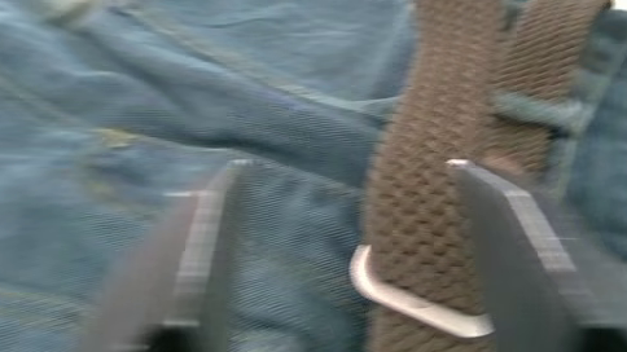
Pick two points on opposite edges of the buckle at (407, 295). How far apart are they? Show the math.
Physical span ≈ 4.0 cm
Endpoints: (351, 261), (476, 337)
Span in pixels = √((476 - 351)² + (337 - 261)²) = 146 px
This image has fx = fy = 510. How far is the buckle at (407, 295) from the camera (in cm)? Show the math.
Distance = focal length · physical span / span in pixels = 510 · 4.0 / 146 = 14.0 cm
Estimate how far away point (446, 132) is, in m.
0.156
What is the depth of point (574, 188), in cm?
18.7
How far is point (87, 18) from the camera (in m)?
0.292
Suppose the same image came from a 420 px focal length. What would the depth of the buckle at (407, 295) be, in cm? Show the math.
Distance = focal length · physical span / span in pixels = 420 · 4.0 / 146 = 11.5 cm
